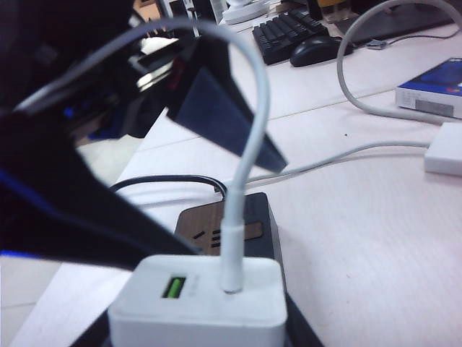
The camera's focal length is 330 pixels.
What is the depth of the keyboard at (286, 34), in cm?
68.1
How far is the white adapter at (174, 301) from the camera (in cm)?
8.3
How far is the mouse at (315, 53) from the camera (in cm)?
58.4
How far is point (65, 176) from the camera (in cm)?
10.2
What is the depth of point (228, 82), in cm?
17.2
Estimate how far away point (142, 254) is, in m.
0.123
